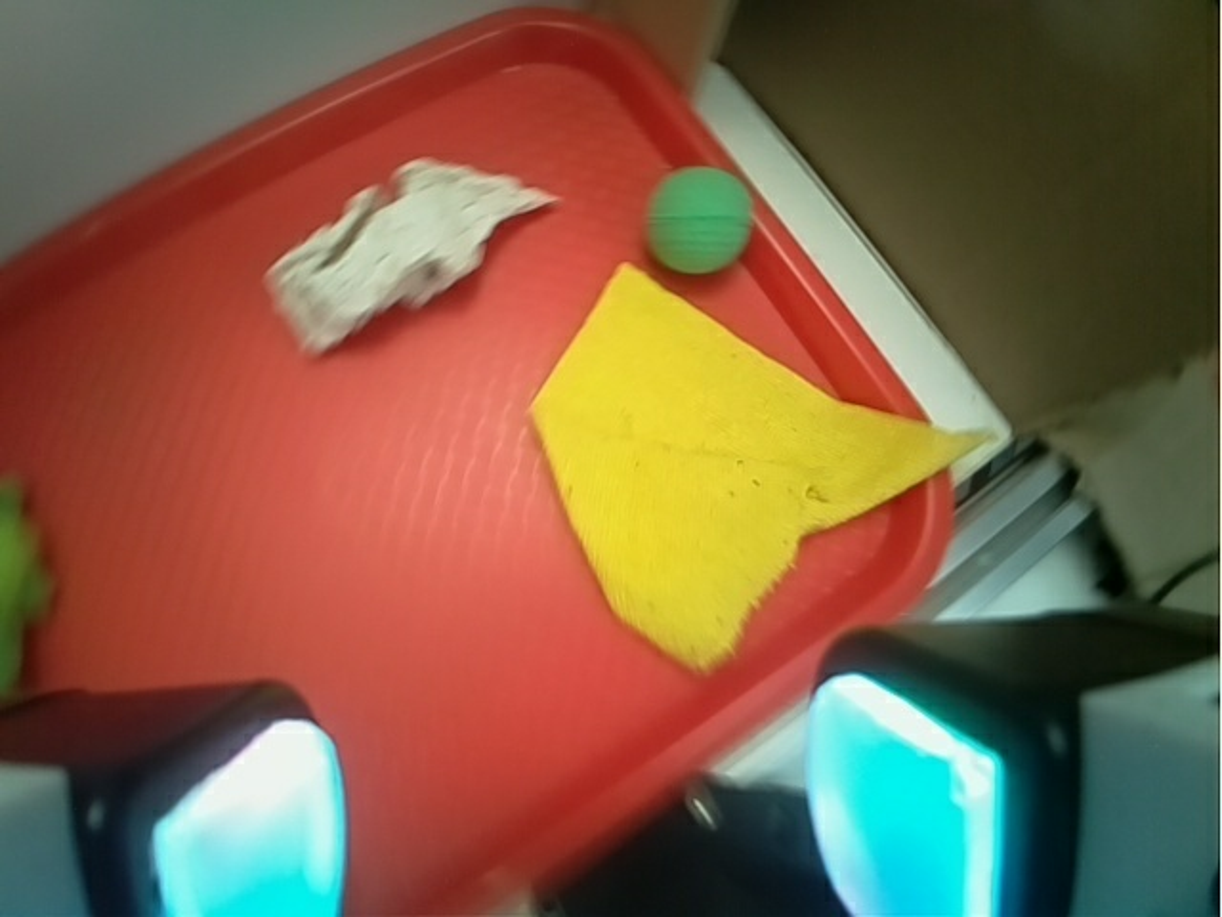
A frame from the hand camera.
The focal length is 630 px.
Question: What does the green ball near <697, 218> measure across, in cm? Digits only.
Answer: 4.2

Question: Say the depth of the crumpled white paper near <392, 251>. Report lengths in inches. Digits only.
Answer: 9.9

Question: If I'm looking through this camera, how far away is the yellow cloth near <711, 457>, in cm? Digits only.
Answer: 24.9

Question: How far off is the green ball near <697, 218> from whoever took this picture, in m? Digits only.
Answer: 0.242

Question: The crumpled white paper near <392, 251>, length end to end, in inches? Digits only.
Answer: 4.3

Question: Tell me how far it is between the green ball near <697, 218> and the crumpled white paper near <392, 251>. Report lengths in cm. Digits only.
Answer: 12.2

